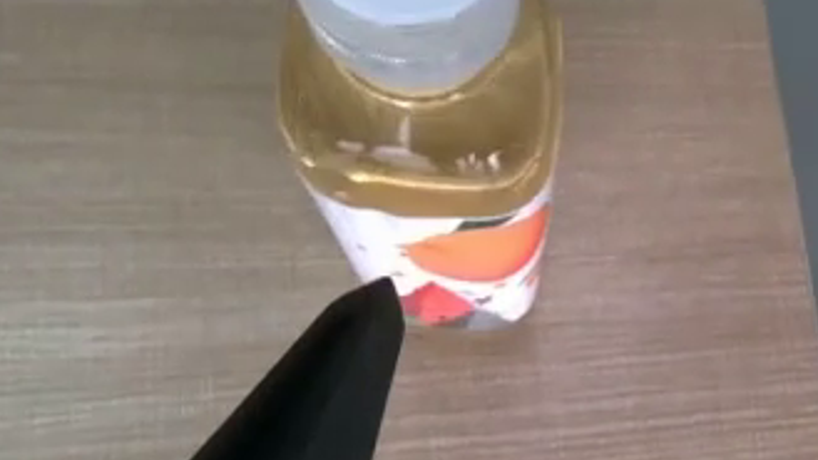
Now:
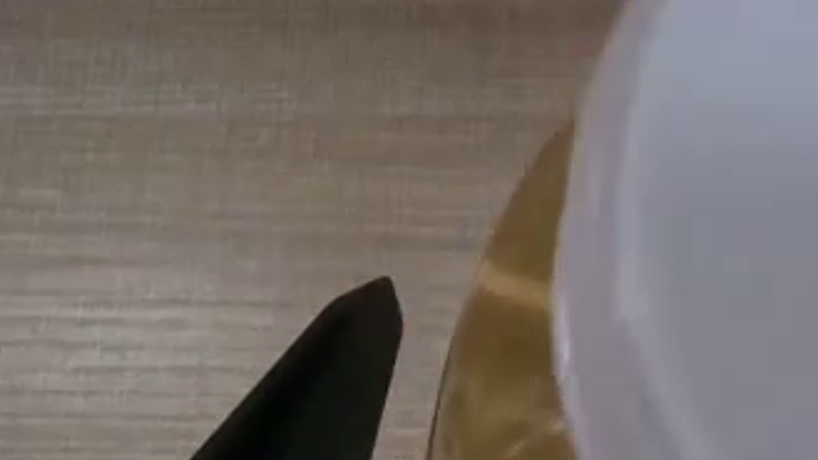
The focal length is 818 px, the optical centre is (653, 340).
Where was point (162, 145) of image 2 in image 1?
[79, 22]
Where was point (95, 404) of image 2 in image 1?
[49, 191]
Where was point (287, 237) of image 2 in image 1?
[176, 83]
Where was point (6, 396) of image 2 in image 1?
out of view
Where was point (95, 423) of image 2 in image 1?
[50, 203]
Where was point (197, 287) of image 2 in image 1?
[114, 116]
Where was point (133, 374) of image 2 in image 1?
[73, 172]
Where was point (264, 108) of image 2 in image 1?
out of view
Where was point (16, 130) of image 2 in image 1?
out of view
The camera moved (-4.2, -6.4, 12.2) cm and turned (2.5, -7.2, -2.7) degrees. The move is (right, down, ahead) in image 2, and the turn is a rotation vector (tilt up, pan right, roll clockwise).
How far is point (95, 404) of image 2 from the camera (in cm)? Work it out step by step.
Same point in image 1: (49, 191)
Lens distortion: too large to triangulate
Estimated depth ≈ 19.1 cm
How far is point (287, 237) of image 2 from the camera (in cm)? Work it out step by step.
Same point in image 1: (176, 83)
Lens distortion: small
With the camera's turn undone = (176, 83) rotated by (-2.5, 7.2, 2.7) degrees = (320, 118)
Parallax in y = 118 - 237 = -119 px
Pixels from centre = 118 - 340 = -222 px
Depth = (focal length · move down - pixels from centre · move ahead) / parallax = (818 · (-6.4) - (-222) · 12.2) / (-119) = (-5235.2 - (-2708.4)) / (-119) = -2526.8 / (-119) = 21.2 cm
